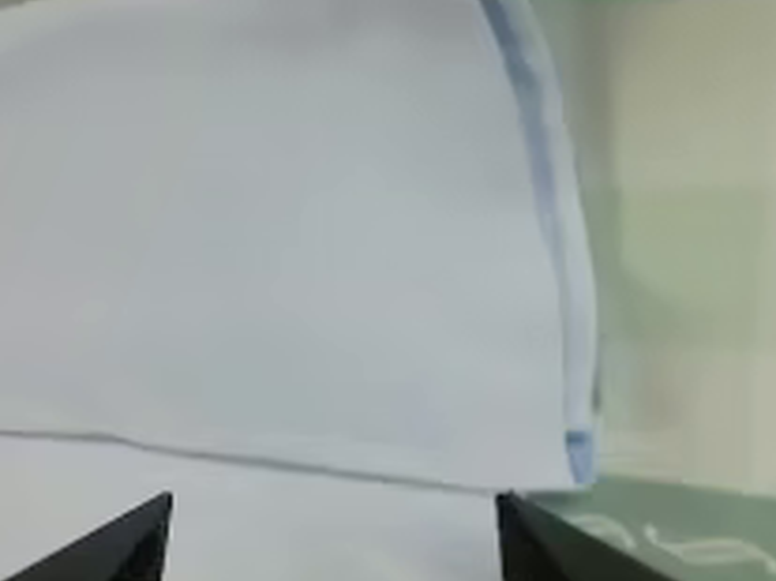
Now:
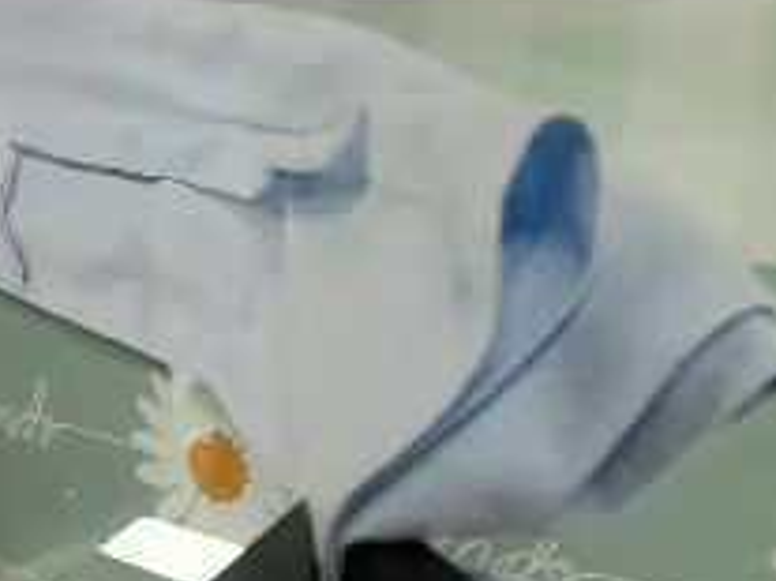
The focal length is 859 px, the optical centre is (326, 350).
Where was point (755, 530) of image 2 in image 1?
out of view
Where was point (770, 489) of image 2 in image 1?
out of view
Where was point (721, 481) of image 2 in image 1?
out of view
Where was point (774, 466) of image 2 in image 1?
out of view
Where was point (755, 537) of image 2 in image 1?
out of view
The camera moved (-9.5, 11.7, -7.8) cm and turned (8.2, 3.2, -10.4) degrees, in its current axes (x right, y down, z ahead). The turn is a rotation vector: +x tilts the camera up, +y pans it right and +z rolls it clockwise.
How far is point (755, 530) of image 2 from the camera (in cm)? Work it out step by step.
Match in image 1: out of view, so can't triangulate
Depth by eye ~ 32.4 cm
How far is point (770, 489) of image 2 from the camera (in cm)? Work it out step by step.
Match in image 1: out of view, so can't triangulate
Depth by eye ~ 31.8 cm
